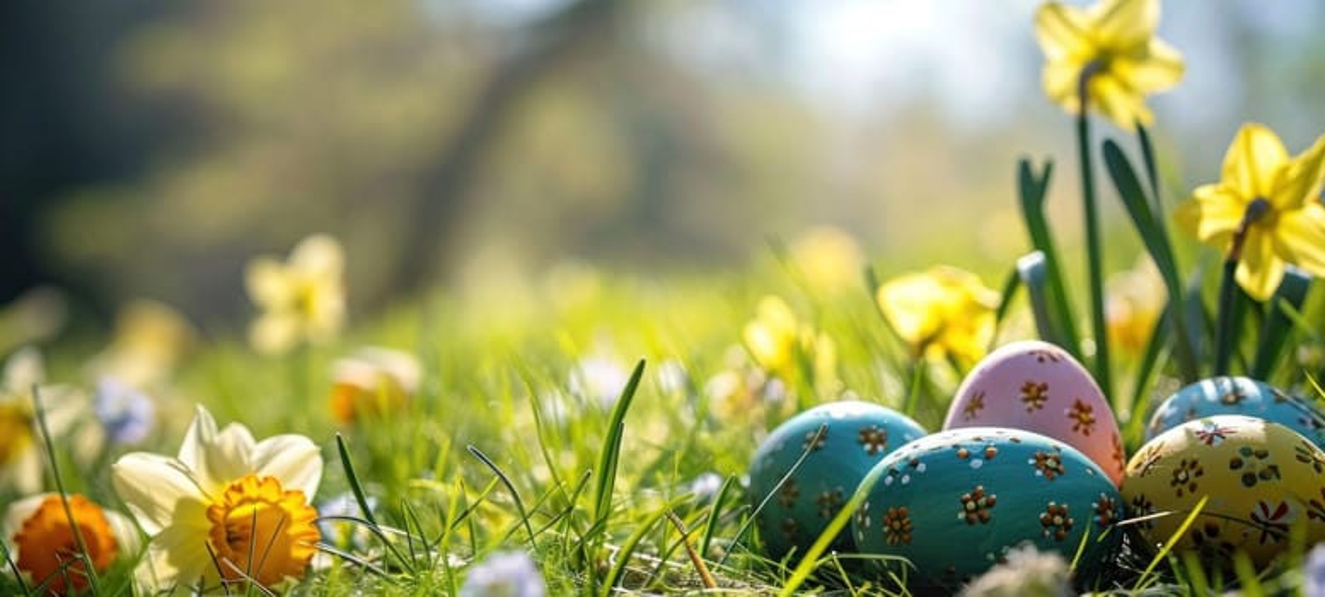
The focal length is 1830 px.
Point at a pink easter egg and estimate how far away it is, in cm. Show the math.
Location: (1041, 401)
Endpoints: (971, 372), (1121, 434)
Size in the image = sqrt((1121 - 971)^2 + (434 - 372)^2) = 162 px
Real size ≈ 4.0 cm
Depth = focal length * real size / size in the image = 1830 * 4.0 / 162 = 45.2 cm
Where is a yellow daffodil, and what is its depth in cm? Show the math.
Location: (297, 295)
Endpoints: (263, 352), (333, 239)
Size in the image = sqrt((333 - 263)^2 + (352 - 239)^2) = 133 px
Real size ≈ 5.5 cm
Depth = focal length * real size / size in the image = 1830 * 5.5 / 133 = 75.7 cm
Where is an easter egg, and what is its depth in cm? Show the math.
Location: (984, 505)
Endpoints: (855, 515), (1117, 498)
Size in the image = sqrt((1117 - 855)^2 + (515 - 498)^2) = 263 px
Real size ≈ 5.9 cm
Depth = focal length * real size / size in the image = 1830 * 5.9 / 263 = 41.1 cm
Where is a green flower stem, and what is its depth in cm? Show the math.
Location: (1093, 246)
Endpoints: (1087, 69), (1104, 393)
Size in the image = sqrt((1104 - 1087)^2 + (393 - 69)^2) = 324 px
Real size ≈ 9.1 cm
Depth = focal length * real size / size in the image = 1830 * 9.1 / 324 = 51.4 cm
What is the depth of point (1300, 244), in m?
0.452
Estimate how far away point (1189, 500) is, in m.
0.409
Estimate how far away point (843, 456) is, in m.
0.450
